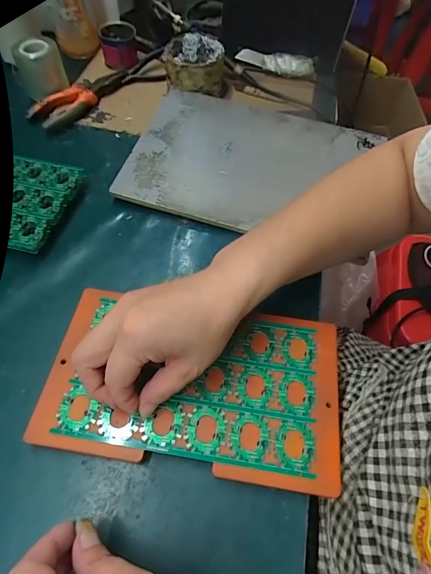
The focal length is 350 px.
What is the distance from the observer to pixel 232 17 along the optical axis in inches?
24.26

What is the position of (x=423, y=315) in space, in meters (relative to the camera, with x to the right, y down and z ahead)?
(0.379, 0.052, 0.642)

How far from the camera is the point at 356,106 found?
1.214m

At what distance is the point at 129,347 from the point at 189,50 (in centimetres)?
45.2

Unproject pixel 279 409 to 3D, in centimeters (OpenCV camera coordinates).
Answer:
(5.1, 9.8, 28.3)

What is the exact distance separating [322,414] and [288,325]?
8.0 centimetres

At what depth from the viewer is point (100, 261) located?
1.252 feet

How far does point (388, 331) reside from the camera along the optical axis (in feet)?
2.321

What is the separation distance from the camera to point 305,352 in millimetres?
309

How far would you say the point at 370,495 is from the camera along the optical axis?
9.29 inches

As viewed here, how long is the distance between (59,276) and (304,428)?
27.8cm

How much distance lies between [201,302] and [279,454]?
0.132 meters

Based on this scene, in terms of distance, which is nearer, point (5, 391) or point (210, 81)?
point (5, 391)

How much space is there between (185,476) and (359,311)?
603 millimetres

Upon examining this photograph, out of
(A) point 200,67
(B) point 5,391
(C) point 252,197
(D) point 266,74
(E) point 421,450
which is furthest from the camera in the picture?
(D) point 266,74

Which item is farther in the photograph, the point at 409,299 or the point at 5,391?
the point at 409,299

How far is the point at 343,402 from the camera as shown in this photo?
0.368 metres

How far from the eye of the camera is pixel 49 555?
0.190 meters

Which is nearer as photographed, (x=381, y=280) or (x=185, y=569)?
(x=185, y=569)

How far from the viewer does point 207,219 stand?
1.310 ft

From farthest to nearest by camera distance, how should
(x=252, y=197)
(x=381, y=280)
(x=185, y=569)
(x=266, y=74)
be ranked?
(x=381, y=280) → (x=266, y=74) → (x=252, y=197) → (x=185, y=569)

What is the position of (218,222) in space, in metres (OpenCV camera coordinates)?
(0.003, -0.073, 0.398)

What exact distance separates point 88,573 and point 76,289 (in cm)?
23.9
